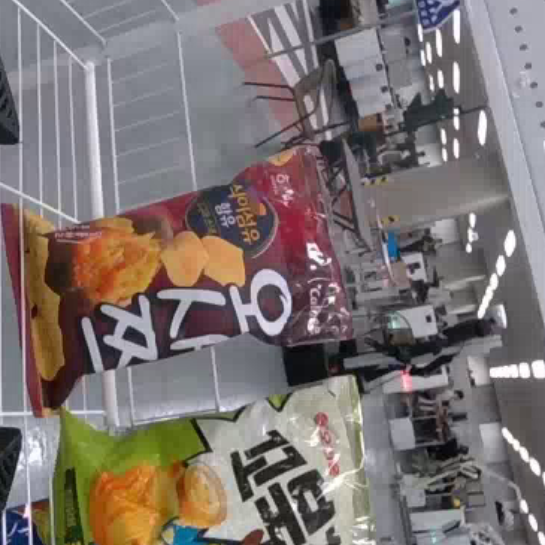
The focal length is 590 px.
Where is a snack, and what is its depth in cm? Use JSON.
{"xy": [170, 278], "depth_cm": 40.6}
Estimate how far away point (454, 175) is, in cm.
609.5
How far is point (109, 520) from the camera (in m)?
0.377
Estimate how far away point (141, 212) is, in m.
0.447
